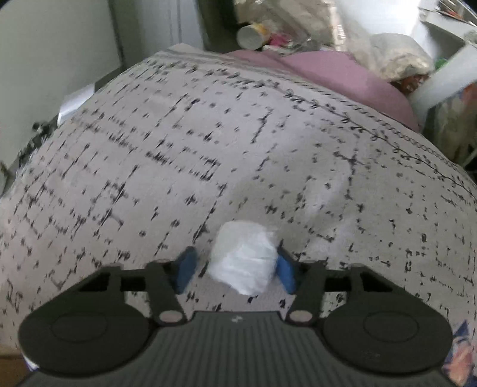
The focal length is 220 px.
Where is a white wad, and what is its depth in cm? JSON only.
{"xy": [243, 260], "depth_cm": 12.9}
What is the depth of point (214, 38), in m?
0.36
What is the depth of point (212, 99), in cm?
22.6
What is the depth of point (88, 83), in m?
0.91
